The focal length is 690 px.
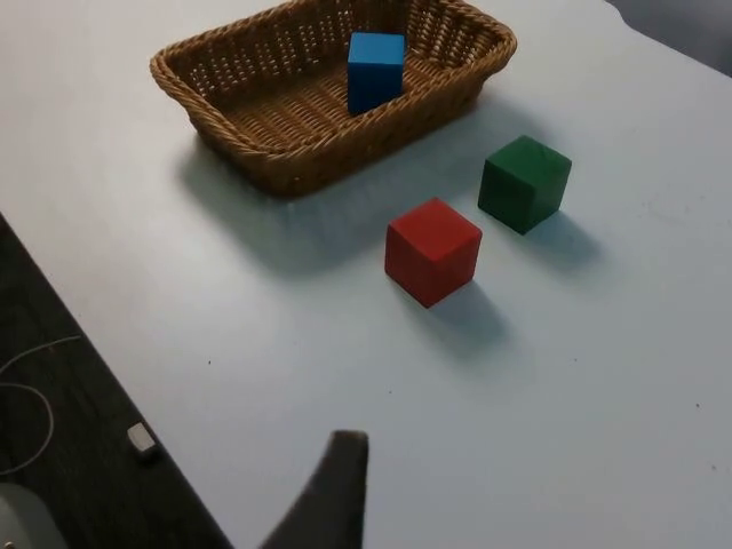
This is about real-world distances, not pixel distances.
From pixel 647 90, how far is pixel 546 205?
0.25 meters

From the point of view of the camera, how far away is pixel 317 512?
87mm

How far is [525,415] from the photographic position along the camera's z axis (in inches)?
17.75

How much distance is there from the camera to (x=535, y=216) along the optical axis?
1.842 ft

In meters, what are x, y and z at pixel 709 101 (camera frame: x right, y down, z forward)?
(0.345, -0.194, 0.704)

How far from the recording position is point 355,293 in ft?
1.70

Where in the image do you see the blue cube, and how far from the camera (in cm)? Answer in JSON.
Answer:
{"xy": [376, 69], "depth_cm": 61.8}

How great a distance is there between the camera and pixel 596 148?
2.123ft

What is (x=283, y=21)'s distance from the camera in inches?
26.42

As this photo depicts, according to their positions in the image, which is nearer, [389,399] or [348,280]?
[389,399]

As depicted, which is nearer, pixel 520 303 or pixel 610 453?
pixel 610 453

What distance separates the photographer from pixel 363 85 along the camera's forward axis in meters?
0.63

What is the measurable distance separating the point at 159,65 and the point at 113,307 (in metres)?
0.23

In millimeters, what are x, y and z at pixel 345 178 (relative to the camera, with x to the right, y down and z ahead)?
(-16, -101, 608)

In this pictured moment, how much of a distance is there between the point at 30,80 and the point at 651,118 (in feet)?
2.00

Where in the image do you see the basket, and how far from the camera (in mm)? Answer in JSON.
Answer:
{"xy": [264, 150], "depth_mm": 527}

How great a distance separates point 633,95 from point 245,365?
0.49 m

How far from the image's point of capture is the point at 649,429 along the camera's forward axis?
447 millimetres

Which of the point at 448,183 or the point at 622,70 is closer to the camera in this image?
the point at 448,183
